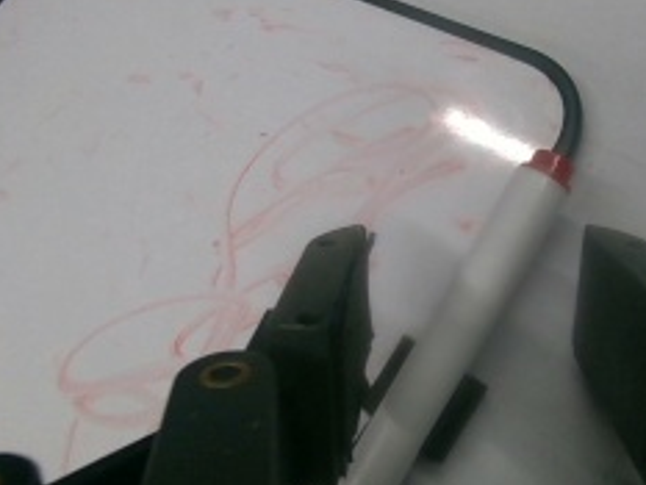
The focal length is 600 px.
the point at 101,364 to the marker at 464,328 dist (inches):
3.5
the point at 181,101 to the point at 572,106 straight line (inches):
4.1
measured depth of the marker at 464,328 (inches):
4.2
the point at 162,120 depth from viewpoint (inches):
6.7
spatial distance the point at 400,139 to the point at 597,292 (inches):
2.5
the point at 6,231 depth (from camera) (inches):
7.2
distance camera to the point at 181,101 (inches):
6.7
